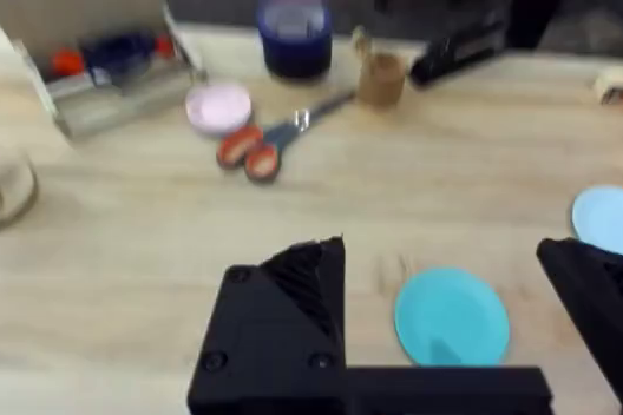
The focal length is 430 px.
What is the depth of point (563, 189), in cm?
53.1
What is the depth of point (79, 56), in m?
0.531
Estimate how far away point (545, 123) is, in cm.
58.9
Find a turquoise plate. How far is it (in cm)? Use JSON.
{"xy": [453, 317], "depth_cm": 43.2}
